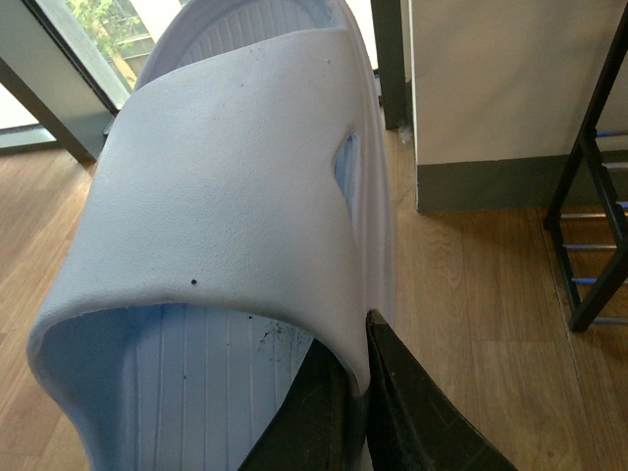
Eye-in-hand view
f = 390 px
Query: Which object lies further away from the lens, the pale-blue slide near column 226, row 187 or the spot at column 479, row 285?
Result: the spot at column 479, row 285
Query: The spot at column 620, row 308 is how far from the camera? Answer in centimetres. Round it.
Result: 57 centimetres
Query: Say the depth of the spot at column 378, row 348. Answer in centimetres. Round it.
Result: 8 centimetres
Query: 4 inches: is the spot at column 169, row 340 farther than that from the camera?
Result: yes
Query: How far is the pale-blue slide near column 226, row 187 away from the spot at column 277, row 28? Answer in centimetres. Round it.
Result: 10 centimetres
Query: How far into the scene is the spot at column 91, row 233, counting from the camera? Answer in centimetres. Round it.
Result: 8 centimetres
